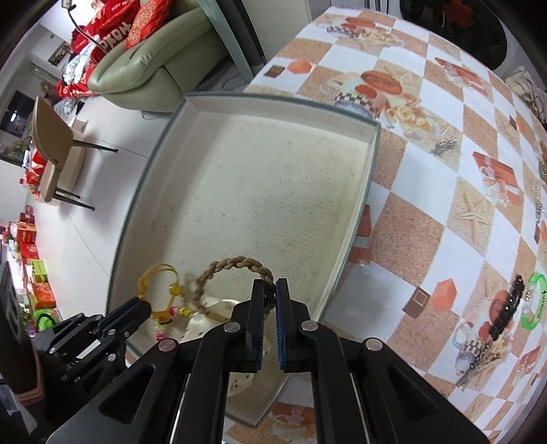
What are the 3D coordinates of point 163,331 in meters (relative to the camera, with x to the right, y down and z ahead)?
(-0.111, 0.104, 0.186)

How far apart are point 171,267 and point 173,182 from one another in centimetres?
9.5

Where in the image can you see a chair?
(58, 154)

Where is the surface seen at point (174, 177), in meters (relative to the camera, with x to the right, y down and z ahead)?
(-0.106, -0.063, 0.216)

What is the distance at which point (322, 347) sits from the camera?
6.5 centimetres

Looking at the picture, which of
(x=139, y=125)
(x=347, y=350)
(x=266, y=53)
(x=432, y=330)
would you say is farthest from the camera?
(x=139, y=125)

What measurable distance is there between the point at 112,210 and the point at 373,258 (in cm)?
137.0

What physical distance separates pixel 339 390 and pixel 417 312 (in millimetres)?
150

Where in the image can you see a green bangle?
(535, 301)

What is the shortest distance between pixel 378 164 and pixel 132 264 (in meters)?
0.282

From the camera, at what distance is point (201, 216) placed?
19.9 centimetres

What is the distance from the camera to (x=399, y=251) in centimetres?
15.5

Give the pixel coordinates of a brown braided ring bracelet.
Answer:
(236, 265)

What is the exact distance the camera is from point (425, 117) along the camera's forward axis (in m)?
0.157

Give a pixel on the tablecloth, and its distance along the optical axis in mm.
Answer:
(444, 239), 143 mm

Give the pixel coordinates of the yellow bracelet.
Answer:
(161, 285)

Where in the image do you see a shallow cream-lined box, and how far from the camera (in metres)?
(260, 191), 0.188 metres

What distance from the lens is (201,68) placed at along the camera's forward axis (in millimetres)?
715

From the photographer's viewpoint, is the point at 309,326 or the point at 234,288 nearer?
the point at 309,326

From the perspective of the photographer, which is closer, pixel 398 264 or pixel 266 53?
pixel 398 264

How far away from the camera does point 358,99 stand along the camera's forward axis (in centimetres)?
18.0

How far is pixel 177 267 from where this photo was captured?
0.198 meters

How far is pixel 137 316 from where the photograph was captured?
13.7cm
